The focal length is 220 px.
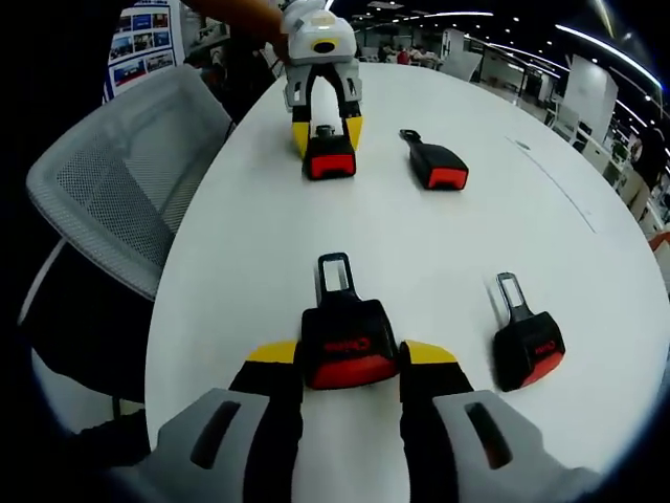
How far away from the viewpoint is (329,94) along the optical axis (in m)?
0.52

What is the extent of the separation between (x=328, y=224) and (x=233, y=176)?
167mm

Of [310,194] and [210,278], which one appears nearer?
[210,278]

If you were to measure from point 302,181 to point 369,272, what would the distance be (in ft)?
0.46

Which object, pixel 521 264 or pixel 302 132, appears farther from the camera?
pixel 302 132

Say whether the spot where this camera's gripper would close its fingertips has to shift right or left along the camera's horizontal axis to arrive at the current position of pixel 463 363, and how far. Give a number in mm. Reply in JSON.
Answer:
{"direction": "right", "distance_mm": 79}

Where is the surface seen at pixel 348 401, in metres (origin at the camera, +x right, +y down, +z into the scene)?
(0.004, 0.092, 0.111)

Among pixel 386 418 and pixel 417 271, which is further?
pixel 417 271

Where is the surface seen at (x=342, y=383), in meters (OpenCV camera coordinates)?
(0.001, 0.068, 0.098)

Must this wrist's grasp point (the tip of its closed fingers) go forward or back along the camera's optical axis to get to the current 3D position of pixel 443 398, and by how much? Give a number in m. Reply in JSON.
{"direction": "back", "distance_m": 0.068}

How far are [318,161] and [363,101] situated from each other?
37.4 centimetres

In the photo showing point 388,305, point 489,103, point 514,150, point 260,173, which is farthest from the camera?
point 489,103

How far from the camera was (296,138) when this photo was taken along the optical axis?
243 millimetres

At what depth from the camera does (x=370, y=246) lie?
0.18 metres

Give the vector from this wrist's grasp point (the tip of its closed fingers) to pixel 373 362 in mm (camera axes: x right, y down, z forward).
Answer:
(12, -5, -26)

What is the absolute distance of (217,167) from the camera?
289 millimetres

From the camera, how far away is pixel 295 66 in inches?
7.95

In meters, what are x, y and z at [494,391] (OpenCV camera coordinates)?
(0.106, 0.099, 0.101)

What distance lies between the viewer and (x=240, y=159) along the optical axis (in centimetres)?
29.5

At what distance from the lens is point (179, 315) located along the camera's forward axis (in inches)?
5.61

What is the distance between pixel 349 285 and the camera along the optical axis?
15.0 cm

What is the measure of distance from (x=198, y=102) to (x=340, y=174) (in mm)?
370

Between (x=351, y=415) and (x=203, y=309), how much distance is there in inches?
5.26

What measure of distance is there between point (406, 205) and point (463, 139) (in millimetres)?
253

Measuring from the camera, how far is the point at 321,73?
227 millimetres

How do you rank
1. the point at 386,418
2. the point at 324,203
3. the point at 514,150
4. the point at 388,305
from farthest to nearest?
the point at 514,150
the point at 324,203
the point at 388,305
the point at 386,418

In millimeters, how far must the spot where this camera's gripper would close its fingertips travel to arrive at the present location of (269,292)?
73
